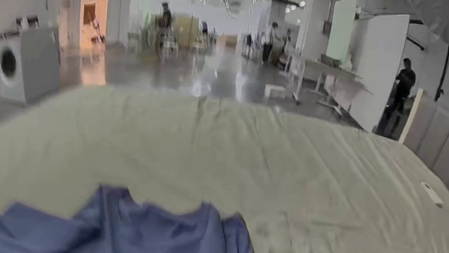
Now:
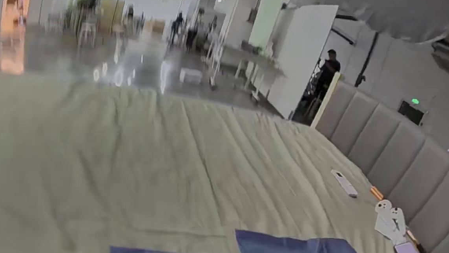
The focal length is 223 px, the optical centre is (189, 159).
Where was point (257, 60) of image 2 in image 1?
[338, 74]
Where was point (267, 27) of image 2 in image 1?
[343, 39]
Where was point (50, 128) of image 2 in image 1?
[205, 140]
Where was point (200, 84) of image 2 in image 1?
[284, 99]
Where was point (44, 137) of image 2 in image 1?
[205, 148]
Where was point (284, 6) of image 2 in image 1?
[357, 16]
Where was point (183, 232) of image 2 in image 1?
[337, 225]
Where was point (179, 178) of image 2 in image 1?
[321, 185]
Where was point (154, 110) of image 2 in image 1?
[279, 128]
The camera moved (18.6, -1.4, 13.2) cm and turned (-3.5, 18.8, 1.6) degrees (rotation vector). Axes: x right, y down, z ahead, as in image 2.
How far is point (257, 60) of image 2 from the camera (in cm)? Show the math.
Same point in image 1: (338, 74)
Lens distortion: too large to triangulate
Depth ≈ 317.5 cm
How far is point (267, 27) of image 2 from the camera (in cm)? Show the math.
Same point in image 1: (343, 39)
Lens distortion: too large to triangulate
Depth ≈ 345.4 cm
